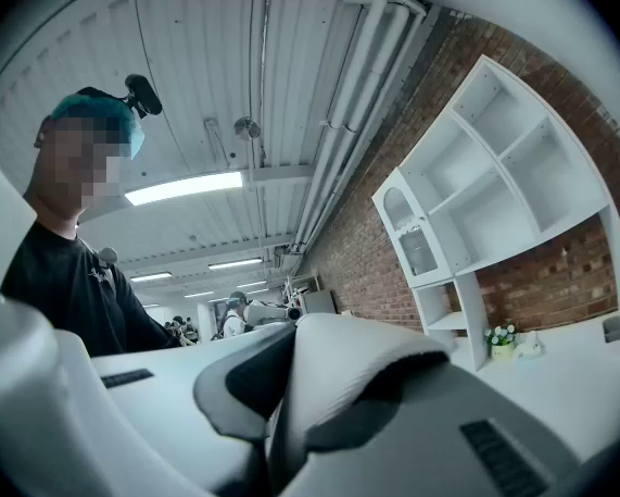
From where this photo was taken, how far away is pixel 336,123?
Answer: 1.068 m
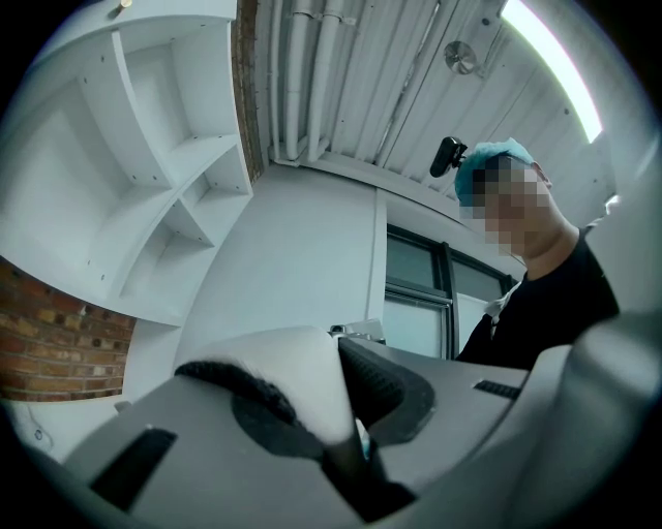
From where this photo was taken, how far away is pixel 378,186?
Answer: 1.351 m
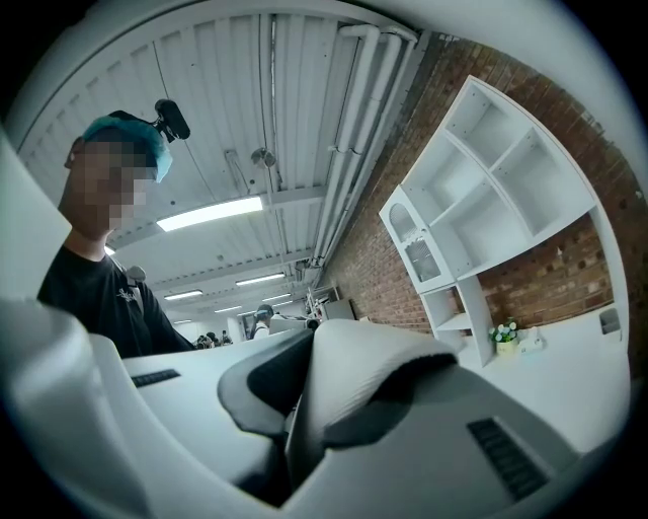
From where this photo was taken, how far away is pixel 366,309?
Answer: 2.345 m
